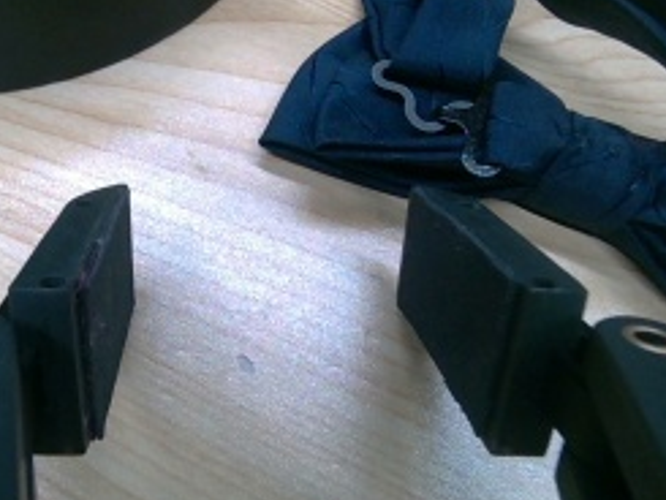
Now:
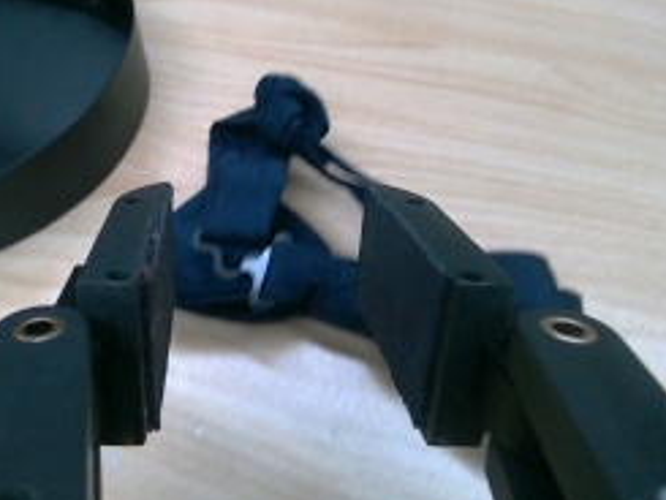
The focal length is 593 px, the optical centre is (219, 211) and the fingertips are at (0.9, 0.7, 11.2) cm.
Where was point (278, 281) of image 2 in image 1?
[502, 142]
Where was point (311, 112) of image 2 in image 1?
out of view
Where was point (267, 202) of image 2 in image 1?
[489, 32]
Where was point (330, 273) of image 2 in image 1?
[580, 138]
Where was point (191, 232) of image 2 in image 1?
[361, 69]
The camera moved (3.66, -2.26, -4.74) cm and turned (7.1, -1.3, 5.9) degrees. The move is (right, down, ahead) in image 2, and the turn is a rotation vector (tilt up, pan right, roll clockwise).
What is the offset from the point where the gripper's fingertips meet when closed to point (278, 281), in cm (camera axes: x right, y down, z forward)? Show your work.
Same point in image 1: (502, 142)
Lens distortion: small
With the camera's turn undone = (502, 142) rotated by (-7.1, 1.3, -5.9) degrees = (511, 186)
Shift in x = 511 − 278 = 233 px
Pixels from centre = 511 − 219 = 292 px
Depth = (focal length × move right − pixels from centre × move ahead) / shift = (593 × 3.66 − 292 × (-4.74)) / 233 = (2170.38 − (-1384.08)) / 233 = 3554.46 / 233 = 15.3 cm
Right of the camera = (x − centre x) × depth / focal length = (278 − 219) × 15.3 / 593 = 1.5 cm
Down from the camera = (y − centre y) × depth / focal length = (281 − 211) × 15.3 / 593 = 1.8 cm
Offset = (right, down, depth) − fingertips = (1.5, 1.8, 15.3) − (0.9, 0.7, 11.2) = (0.6, 1.1, 4.1) cm
Between the fingers? no
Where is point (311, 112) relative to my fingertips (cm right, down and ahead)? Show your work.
Same point in image 1: out of view, so can't triangulate
Depth by eye ≈ 17.2 cm
Right of the camera = (x − centre x) × depth / focal length = (311 − 219) × 17.2 / 593 = 2.7 cm
Down from the camera = (y − centre y) × depth / focal length = (112 − 211) × 17.2 / 593 = -2.9 cm
Offset = (right, down, depth) − fingertips = (2.7, -2.9, 17.2) − (0.9, 0.7, 11.2) = (1.8, -3.6, 6.0) cm
Between the fingers? no
